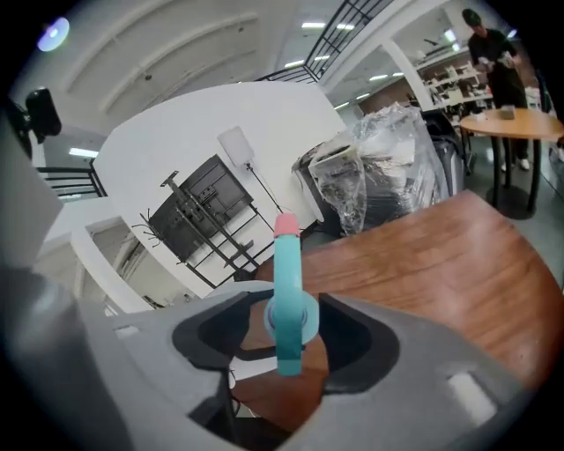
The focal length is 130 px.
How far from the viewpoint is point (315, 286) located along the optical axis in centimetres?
40.5

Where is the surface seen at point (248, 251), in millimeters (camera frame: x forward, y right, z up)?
(1713, -469, -338)

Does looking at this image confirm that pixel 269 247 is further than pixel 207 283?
Yes

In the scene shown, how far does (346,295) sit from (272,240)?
1514 millimetres

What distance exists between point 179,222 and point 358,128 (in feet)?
5.574

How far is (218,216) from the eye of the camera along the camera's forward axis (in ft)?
4.504

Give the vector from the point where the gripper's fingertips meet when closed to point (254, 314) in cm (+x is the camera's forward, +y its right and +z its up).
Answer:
(34.7, -10.6, -29.1)

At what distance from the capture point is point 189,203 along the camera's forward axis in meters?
1.218

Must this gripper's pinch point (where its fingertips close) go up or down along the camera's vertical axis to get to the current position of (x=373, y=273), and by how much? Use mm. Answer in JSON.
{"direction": "down", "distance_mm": 77}

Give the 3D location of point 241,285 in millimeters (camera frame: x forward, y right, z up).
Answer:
(163, -55, -79)

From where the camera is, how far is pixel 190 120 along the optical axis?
1.235 meters

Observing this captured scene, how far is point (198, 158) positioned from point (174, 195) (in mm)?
539

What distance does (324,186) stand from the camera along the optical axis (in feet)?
2.292

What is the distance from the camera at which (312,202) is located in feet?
5.318

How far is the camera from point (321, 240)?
1726 millimetres

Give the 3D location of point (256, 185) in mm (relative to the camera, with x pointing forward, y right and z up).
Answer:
(1592, -340, 503)

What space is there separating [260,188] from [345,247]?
1.385 metres

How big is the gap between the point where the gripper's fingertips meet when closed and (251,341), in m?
0.423

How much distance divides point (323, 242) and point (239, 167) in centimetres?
140.5

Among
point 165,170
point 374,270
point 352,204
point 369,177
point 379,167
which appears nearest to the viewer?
point 374,270

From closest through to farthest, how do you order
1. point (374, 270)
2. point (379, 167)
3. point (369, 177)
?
1. point (374, 270)
2. point (379, 167)
3. point (369, 177)

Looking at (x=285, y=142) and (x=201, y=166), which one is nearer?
(x=201, y=166)

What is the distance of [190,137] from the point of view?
1.280 m

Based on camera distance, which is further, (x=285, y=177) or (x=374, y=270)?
(x=285, y=177)

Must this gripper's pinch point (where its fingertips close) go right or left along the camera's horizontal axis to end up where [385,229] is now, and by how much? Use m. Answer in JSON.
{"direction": "right", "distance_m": 0.356}

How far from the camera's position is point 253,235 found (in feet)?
5.559

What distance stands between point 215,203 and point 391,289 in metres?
1.541
